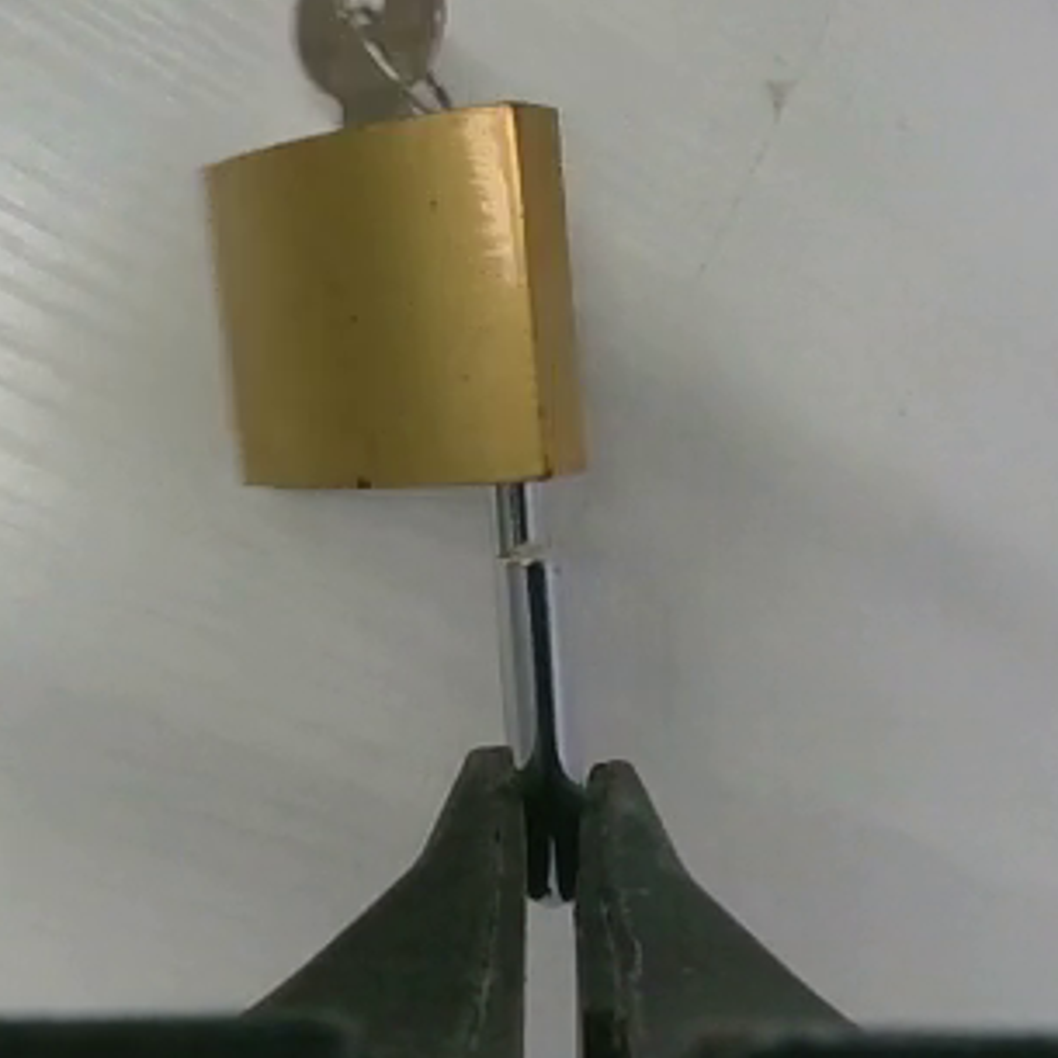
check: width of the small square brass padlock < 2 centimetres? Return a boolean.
False

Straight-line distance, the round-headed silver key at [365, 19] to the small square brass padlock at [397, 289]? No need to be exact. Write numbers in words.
Five centimetres

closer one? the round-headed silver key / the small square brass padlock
The small square brass padlock

